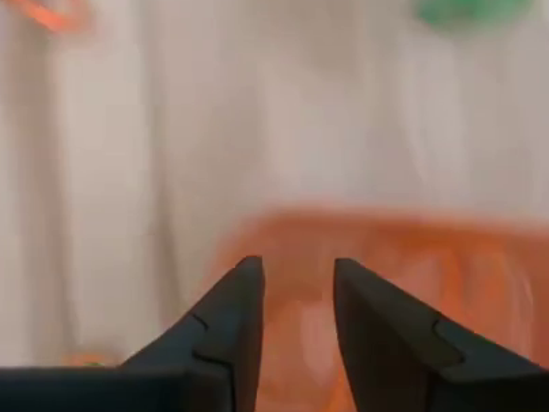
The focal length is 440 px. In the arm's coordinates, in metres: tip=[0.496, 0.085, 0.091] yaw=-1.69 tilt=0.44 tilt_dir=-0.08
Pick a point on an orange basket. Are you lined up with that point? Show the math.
Orange basket: pixel (526, 284)
Spot straight below the gripper: (284, 255)
Error right in the picture: about 0.111 m
Error up in the picture: about -0.013 m
Picture right, in the arm's axes = (cos(yaw), sin(yaw)) = (cos(-1.69), sin(-1.69)) = (-0.119, -0.993)
Picture up, in the arm's axes = (-sin(yaw), cos(yaw)) = (0.993, -0.119)
Move = error right * picture right + error up * picture up = 0.111 * (-0.119, -0.993) + (-0.013) * (0.993, -0.119) = (-0.026, -0.109) m
Target = tip + move = (0.496, 0.085) + (-0.026, -0.109) = (0.470, -0.024) m
Length of the move = sqrt((-0.026)^2 + (-0.109)^2) = 0.112 m
Lined up (within 0.02 m)? 0.112 >= 0.02, so no
